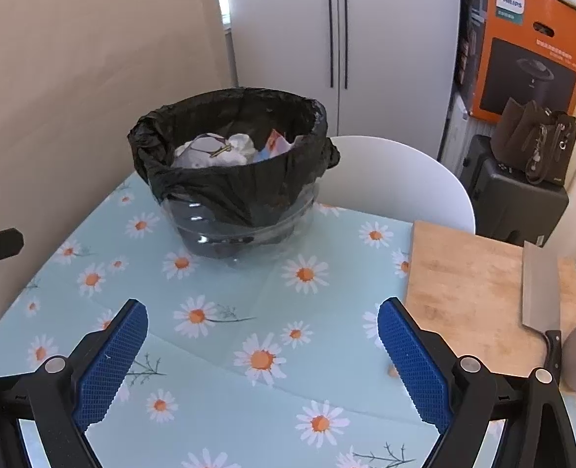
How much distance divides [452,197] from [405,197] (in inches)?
3.67

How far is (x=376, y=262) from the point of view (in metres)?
0.425

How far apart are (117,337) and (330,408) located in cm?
27.8

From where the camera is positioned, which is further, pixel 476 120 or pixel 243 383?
pixel 476 120

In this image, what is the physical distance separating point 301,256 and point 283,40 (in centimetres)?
110.8

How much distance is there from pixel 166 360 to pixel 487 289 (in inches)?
17.31

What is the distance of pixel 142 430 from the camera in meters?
0.261

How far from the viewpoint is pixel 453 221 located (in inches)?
18.60

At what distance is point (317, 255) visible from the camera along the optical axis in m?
0.439

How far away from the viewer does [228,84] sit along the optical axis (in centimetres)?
127.0

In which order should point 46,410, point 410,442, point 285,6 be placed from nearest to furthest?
point 46,410 → point 410,442 → point 285,6

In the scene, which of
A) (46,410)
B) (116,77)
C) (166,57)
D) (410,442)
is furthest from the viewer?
(166,57)

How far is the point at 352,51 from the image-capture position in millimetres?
1073

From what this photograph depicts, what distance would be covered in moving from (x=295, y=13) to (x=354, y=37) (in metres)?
0.267

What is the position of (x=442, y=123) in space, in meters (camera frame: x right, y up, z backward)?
(0.701, 0.477, -1.154)

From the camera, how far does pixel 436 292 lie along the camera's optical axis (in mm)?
363

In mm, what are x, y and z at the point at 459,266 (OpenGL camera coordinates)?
(252, -49, -389)

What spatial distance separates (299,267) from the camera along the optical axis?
42.6 cm

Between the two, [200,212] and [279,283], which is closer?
[200,212]

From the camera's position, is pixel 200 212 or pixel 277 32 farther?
pixel 277 32

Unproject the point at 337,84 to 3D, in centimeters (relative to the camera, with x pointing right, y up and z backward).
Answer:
(23.1, 65.2, -120.0)

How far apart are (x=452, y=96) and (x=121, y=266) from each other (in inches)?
52.35

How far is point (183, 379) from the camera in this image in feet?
1.018
